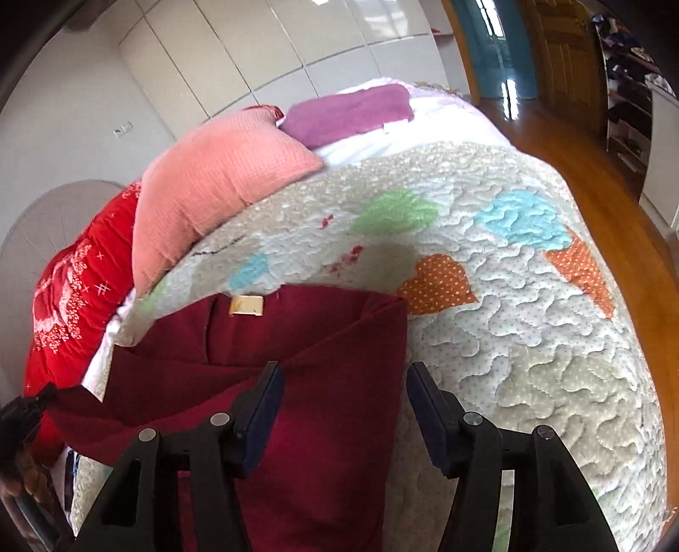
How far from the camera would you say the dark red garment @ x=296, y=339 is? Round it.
20 cm.
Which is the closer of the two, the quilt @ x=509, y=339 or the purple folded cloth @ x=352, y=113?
The quilt.
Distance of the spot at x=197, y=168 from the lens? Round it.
34 cm.
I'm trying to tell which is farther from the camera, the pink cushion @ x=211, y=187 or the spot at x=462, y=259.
The pink cushion @ x=211, y=187.
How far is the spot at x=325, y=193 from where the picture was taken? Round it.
34 cm.
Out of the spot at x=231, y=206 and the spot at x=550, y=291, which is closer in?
The spot at x=550, y=291.
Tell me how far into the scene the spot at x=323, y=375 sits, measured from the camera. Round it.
15 cm.
